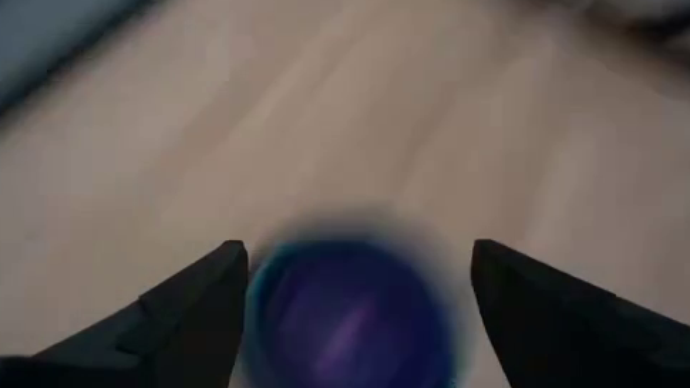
[request] Check the distance from my fingertips to the purple bowl located at 349,327.
A) 227 mm
B) 127 mm
[reply] A) 227 mm
